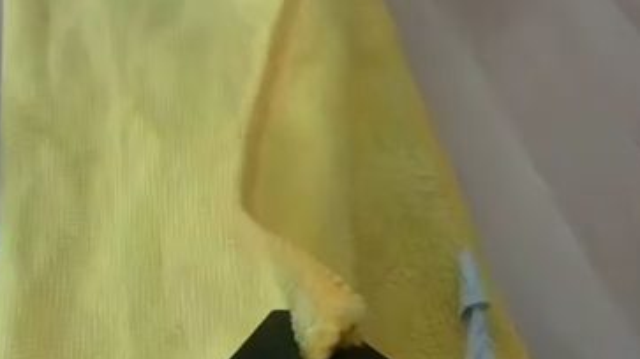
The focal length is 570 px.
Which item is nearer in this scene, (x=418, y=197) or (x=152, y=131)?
(x=418, y=197)

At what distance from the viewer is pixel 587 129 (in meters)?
0.17

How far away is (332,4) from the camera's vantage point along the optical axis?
0.19 meters

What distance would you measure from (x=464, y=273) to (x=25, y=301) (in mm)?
123

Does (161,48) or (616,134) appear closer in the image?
(616,134)

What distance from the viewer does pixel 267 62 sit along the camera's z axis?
0.587 ft

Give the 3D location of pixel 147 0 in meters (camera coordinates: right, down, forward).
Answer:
(-0.064, -0.066, 0.210)

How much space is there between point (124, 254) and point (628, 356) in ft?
0.44

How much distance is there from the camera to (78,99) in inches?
7.59

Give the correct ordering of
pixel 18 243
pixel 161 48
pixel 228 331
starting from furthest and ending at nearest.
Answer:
pixel 161 48 → pixel 18 243 → pixel 228 331

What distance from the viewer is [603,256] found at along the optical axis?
0.15 meters

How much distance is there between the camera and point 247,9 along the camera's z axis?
19.7cm

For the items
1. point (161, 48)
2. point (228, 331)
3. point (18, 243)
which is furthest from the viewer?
point (161, 48)

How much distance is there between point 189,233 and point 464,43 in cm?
10.3

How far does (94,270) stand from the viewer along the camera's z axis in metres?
0.16

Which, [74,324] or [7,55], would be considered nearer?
[74,324]

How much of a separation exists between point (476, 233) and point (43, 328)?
0.407 ft

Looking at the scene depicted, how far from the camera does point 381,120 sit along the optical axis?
0.559 ft

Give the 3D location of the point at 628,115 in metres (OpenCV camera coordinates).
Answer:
(0.083, -0.017, 0.168)

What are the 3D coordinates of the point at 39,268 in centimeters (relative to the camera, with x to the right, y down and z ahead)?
(-8.5, 2.7, 16.2)

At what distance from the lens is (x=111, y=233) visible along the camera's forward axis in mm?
166

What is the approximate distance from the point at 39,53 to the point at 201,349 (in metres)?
0.13

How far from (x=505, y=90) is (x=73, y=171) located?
13.5 cm
